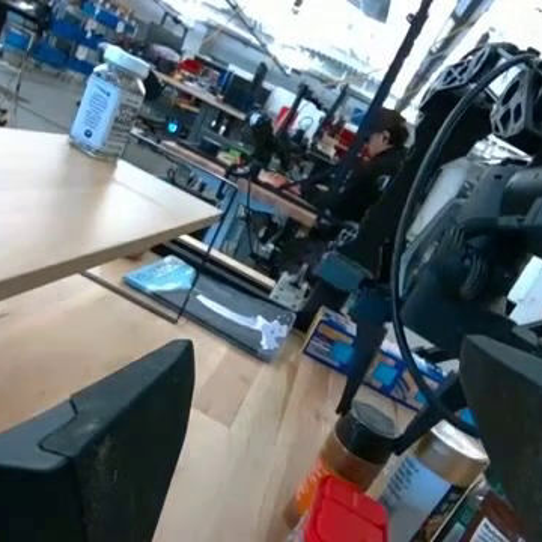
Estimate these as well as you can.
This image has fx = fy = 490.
**Left or right: which direction should I push the black lid near (x=366, y=429) to widen its gap from the photo's centre line?
[a] left
[b] right**
b

**Shifting my gaze from the black lid near (x=366, y=429) to the jar near (x=112, y=100) in this shot, do my eyes move left or right?
[a] right
[b] left**
b

**Trimming the picture strip by strip from its bottom, does the black lid near (x=366, y=429) survive longer than the jar near (x=112, y=100)?
[a] no
[b] yes**
a

**If a background remover erased everything farther away than the nearer of the black lid near (x=366, y=429) and the jar near (x=112, y=100), would the black lid near (x=366, y=429) survive?
[a] no
[b] yes**
b

**Once the picture is rotated 180 degrees, which would have the smaller top-origin y pixel value, the jar near (x=112, y=100) or the black lid near (x=366, y=429)?
[a] the jar
[b] the black lid**
b

